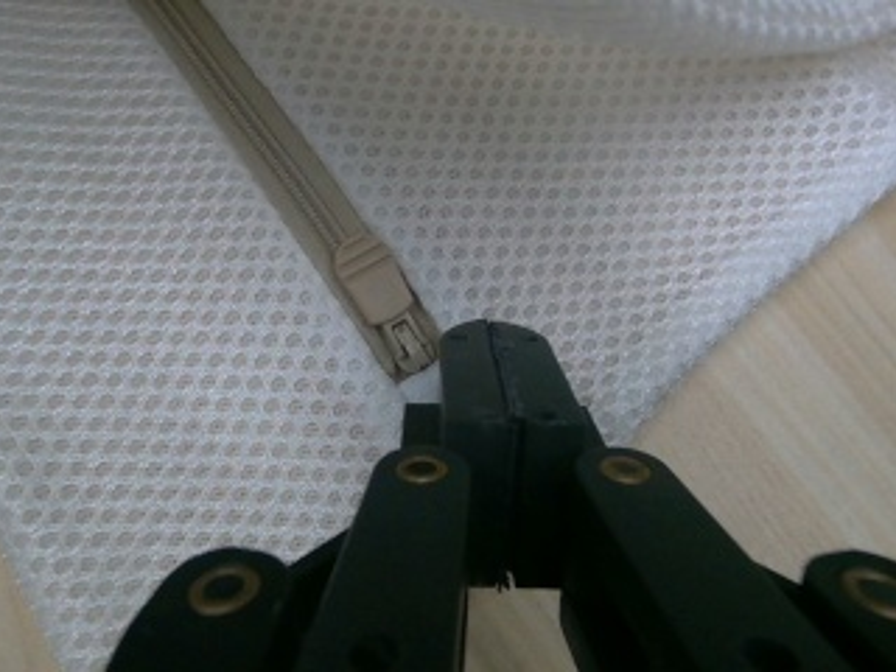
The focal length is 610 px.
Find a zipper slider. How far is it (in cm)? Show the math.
Position in the image: (368, 273)
Opposite edges: (350, 242), (424, 367)
Size in pixels = sqrt((424 - 350)^2 + (367 - 242)^2) = 145 px
Physical size: about 2.5 cm
Depth = focal length * physical size / size in pixels = 610 * 2.5 / 145 = 10.5 cm
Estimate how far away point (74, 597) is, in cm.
8.9
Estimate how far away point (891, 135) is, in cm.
12.7
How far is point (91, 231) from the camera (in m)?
0.110
